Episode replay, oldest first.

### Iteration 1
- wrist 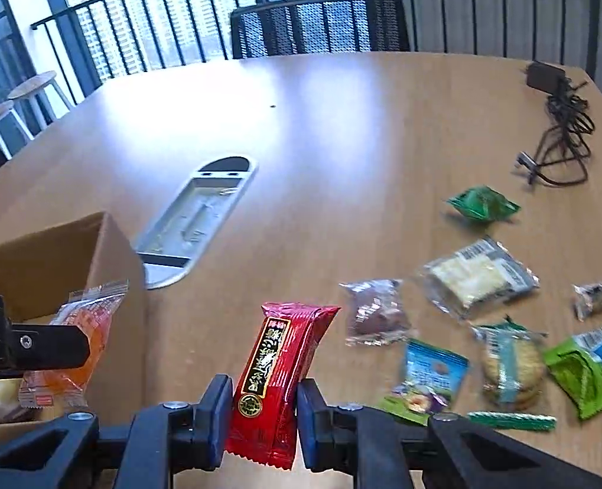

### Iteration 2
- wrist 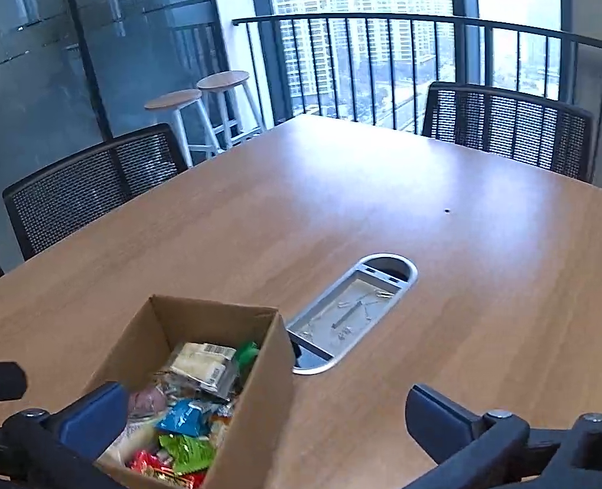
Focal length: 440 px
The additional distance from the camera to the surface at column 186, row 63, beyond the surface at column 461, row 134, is 1.254 meters.
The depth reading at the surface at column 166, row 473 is 0.335 meters.
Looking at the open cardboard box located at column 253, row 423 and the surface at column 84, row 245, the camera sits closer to the open cardboard box located at column 253, row 423.
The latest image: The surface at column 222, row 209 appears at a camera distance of 0.828 meters.
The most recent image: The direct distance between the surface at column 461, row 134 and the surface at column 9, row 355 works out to 1.116 meters.
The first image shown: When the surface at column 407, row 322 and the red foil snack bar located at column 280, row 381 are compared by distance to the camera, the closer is the red foil snack bar located at column 280, row 381.
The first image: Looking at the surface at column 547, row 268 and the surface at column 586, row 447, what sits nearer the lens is the surface at column 586, row 447.
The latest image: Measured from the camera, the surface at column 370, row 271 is 0.629 meters away.
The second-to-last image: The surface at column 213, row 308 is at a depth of 0.385 meters.
